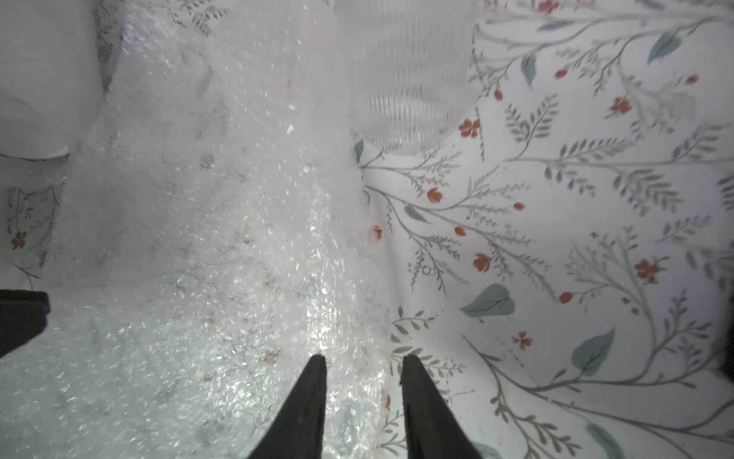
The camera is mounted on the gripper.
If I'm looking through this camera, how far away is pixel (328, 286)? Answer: Roughly 19.2 centimetres from the viewpoint.
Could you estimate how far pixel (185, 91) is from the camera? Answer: Depth: 27.7 centimetres.
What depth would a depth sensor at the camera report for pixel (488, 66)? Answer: Roughly 22.1 centimetres from the viewpoint.
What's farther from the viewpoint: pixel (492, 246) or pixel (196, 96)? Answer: Pixel (196, 96) is deeper.
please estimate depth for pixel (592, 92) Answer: It's about 19.8 centimetres away.
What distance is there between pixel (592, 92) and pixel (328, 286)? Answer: It's about 24.7 centimetres.
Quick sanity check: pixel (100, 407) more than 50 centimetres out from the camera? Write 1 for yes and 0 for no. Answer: 0
